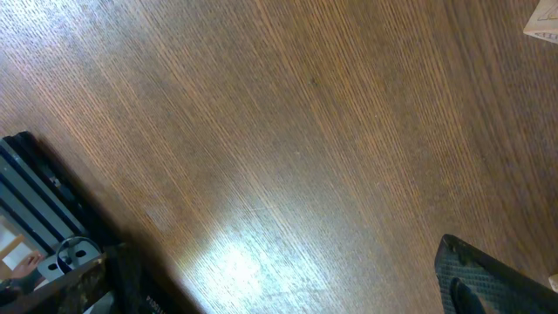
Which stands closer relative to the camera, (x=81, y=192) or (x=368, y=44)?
(x=368, y=44)

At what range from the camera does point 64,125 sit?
23.3 centimetres

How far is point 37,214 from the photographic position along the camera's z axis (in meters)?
0.24

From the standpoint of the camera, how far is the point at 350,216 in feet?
0.81

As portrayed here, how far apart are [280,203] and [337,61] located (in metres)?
0.12

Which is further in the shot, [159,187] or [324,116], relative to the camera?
[159,187]

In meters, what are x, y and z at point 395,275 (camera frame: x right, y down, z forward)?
(0.110, 0.111, 0.266)

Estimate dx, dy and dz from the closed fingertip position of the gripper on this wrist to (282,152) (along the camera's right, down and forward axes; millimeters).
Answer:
(3, -38, 133)

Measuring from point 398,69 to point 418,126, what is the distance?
1.82 inches

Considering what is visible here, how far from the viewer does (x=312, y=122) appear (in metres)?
0.22

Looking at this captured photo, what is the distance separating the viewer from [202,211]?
25.5 cm

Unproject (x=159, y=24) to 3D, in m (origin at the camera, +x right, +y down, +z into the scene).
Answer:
(-0.085, -0.094, 0.200)

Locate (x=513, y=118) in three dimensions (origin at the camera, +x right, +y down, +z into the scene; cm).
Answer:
(17.2, -2.9, 20.6)

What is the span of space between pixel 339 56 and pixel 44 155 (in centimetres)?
25.7

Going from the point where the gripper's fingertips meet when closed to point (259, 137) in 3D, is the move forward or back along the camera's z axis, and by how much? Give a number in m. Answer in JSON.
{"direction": "forward", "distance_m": 0.130}

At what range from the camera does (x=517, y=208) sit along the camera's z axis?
9.13 inches

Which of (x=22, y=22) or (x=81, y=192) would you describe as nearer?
(x=22, y=22)

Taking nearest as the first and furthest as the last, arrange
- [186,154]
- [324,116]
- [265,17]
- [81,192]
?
[265,17], [324,116], [186,154], [81,192]

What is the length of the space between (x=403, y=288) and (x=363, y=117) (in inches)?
6.93

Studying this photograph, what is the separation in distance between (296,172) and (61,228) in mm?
215

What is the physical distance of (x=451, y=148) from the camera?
0.713 ft

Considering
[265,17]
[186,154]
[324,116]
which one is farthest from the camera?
[186,154]

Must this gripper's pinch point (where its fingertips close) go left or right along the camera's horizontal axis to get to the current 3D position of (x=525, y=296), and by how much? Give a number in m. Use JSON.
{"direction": "right", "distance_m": 0.050}

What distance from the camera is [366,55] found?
0.20 meters

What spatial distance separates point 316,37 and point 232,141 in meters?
0.10

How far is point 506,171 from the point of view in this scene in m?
0.22

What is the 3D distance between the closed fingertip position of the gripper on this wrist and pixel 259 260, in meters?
0.19
